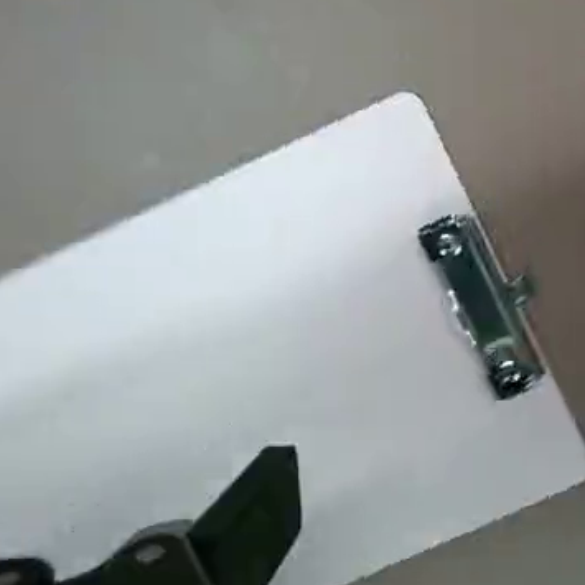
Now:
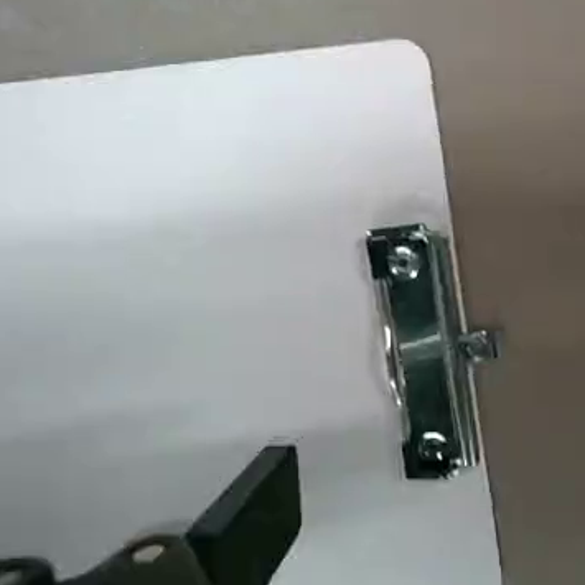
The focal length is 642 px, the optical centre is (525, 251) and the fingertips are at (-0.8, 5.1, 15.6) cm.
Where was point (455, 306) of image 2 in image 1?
[493, 265]
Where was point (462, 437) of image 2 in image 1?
[528, 359]
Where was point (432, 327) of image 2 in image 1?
[482, 284]
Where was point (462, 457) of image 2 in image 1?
[532, 374]
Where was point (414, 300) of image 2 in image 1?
[463, 269]
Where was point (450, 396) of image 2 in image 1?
[510, 331]
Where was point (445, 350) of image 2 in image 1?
[496, 298]
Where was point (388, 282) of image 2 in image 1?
[441, 262]
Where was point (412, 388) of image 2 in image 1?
[481, 332]
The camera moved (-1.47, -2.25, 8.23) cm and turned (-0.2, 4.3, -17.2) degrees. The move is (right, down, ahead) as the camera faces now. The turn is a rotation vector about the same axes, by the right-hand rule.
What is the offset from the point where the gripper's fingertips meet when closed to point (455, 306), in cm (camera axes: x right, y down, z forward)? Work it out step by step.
In image 1: (493, 265)
Lens distortion: small
Corrected for the turn = (493, 265) rotated by (0.2, -4.3, 17.2) degrees = (443, 246)
Shift in y = 246 − 306 = -60 px
Pixels from centre = 246 − 251 = -5 px
Depth = (focal length × move down − pixels from centre × move ahead) / shift = (642 × (-2.25) − (-5) × 8.23) / (-60) = (-1444.5 − (-41.15)) / (-60) = -1403.35 / (-60) = 23.4 cm
Right of the camera = (x − centre x) × depth / focal length = (455 − 525) × 23.4 / 642 = -2.6 cm
Down from the camera = (y − centre y) × depth / focal length = (306 − 251) × 23.4 / 642 = 2.0 cm
Offset = (right, down, depth) − fingertips = (-2.6, 2.0, 23.4) − (-0.8, 5.1, 15.6) = (-1.8, -3.1, 7.8) cm
Is that point where the fingertips would close? no
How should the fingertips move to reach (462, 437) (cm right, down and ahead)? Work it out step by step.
In image 1: (528, 359)
Lens distortion: small
Corrected for the turn = (528, 359) rotated by (0.2, -4.3, 17.2) degrees = (449, 346)
Shift in y = 346 − 437 = -91 px
Pixels from centre = 346 − 251 = 95 px
Depth = (focal length × move down − pixels from centre × move ahead) / shift = (642 × (-2.25) − 95 × 8.23) / (-91) = (-1444.5 − 781.85) / (-91) = -2226.35 / (-91) = 24.5 cm
Right of the camera = (x − centre x) × depth / focal length = (462 − 525) × 24.5 / 642 = -2.4 cm
Down from the camera = (y − centre y) × depth / focal length = (437 − 251) × 24.5 / 642 = 7.1 cm
Offset = (right, down, depth) − fingertips = (-2.4, 7.1, 24.5) − (-0.8, 5.1, 15.6) = (-1.6, 2.0, 8.9) cm
Is that point where the fingertips would close? no
